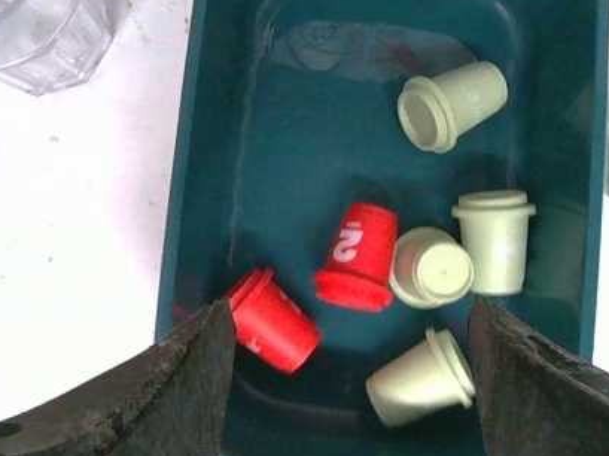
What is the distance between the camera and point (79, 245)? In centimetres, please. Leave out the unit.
29.3
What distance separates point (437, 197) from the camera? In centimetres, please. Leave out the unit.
28.4
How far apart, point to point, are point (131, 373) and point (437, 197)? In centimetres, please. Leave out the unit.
21.2
